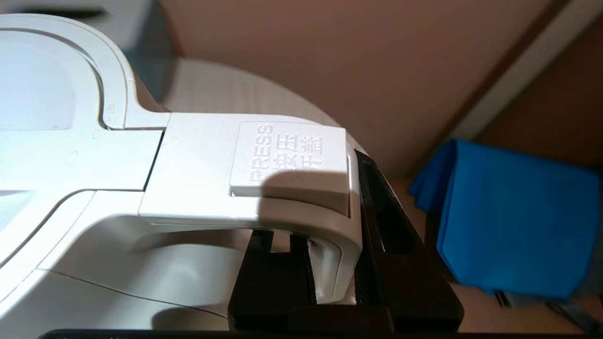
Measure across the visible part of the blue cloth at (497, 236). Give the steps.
Physical size ≈ 24.2 cm
Opposite edges: (485, 291), (516, 152)
Size in the image = sqrt((516 - 485)^2 + (291 - 152)^2) = 142 px
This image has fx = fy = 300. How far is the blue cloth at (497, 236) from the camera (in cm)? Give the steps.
Distance from the camera = focal length * physical size / size in the image = 300 * 24.2 / 142 = 51.1 cm
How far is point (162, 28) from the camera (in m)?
0.346
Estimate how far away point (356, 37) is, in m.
0.402
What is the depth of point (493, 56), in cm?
44.2
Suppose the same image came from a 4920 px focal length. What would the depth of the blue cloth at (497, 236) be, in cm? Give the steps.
Distance from the camera = focal length * physical size / size in the image = 4920 * 24.2 / 142 = 838.5 cm
